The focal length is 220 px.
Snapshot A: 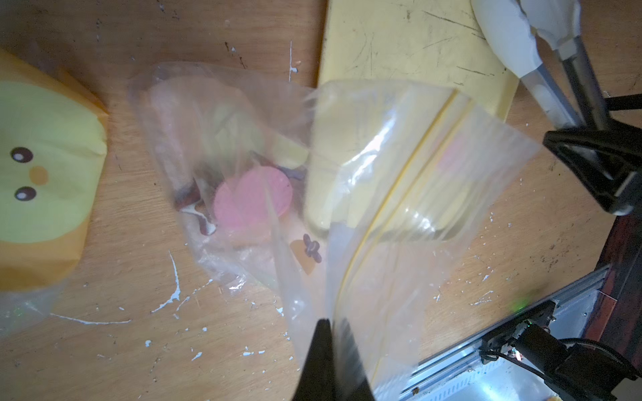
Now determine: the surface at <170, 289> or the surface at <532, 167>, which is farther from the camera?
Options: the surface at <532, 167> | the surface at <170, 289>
the surface at <532, 167>

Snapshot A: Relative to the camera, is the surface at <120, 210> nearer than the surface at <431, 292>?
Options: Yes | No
Yes

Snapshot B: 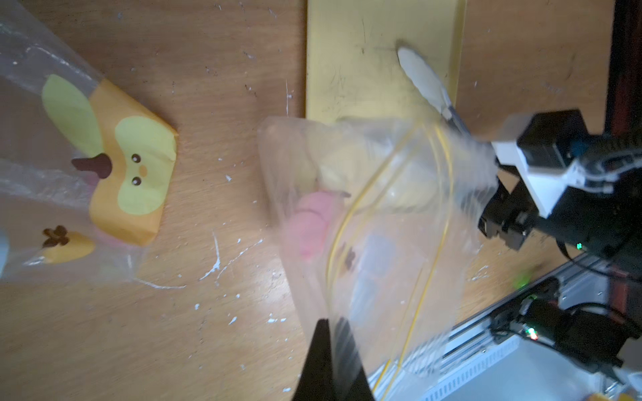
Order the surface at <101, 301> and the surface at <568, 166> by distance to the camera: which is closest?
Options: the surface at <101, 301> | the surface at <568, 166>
the surface at <568, 166>

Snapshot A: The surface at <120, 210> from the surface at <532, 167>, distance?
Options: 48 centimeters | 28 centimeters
48 centimeters

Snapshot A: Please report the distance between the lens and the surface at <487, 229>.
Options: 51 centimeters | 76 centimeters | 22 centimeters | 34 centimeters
34 centimeters

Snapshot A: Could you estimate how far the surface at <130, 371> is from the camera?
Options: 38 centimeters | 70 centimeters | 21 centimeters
21 centimeters

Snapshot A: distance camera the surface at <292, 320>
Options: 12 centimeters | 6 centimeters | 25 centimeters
25 centimeters

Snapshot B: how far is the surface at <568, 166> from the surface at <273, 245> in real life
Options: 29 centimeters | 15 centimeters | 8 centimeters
29 centimeters

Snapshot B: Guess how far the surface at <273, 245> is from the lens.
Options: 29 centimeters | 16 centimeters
29 centimeters

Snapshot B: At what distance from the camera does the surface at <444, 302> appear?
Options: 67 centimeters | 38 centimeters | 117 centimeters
38 centimeters

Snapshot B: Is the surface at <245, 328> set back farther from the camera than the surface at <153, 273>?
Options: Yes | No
Yes

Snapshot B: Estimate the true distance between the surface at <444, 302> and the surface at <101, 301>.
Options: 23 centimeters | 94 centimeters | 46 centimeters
46 centimeters

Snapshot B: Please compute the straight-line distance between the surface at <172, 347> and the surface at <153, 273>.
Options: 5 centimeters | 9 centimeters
9 centimeters

